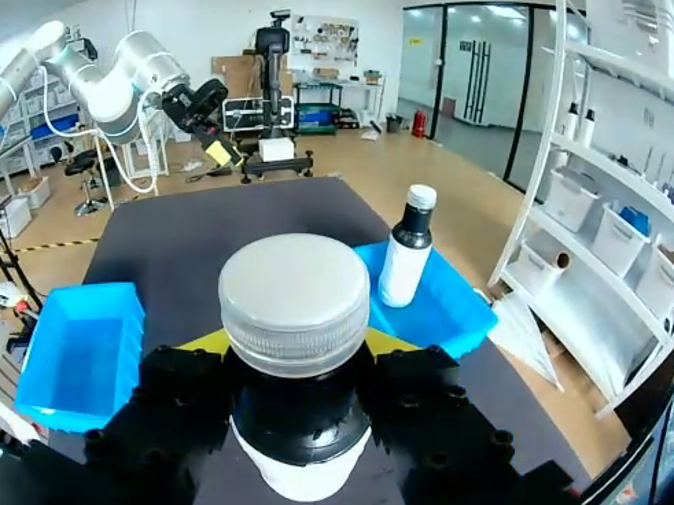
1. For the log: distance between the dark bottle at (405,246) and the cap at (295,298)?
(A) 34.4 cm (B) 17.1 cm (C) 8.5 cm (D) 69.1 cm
A
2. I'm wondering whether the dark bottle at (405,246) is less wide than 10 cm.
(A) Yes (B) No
A
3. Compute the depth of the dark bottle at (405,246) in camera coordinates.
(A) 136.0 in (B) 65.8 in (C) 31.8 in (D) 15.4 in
D
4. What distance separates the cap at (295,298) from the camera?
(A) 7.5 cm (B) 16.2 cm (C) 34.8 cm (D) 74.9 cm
A
